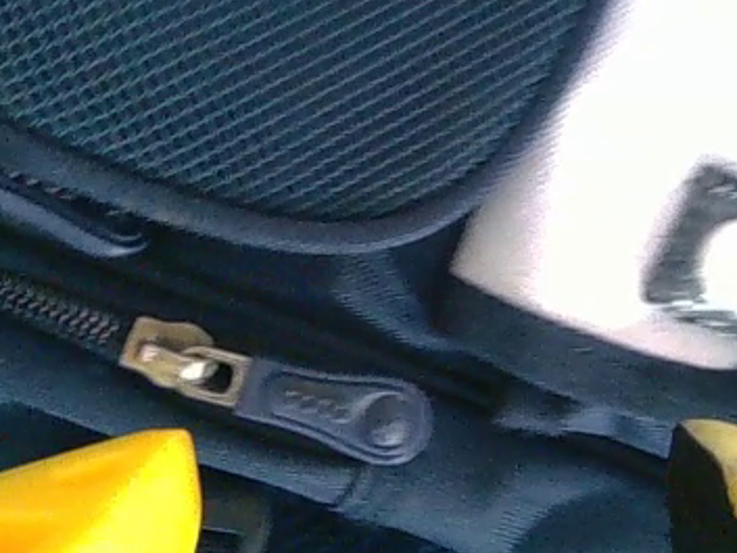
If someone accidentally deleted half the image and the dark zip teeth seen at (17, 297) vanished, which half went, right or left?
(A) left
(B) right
A

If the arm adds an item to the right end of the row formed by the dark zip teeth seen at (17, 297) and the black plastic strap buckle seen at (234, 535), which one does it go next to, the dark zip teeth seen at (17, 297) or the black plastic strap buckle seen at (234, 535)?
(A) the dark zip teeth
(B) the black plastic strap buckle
B

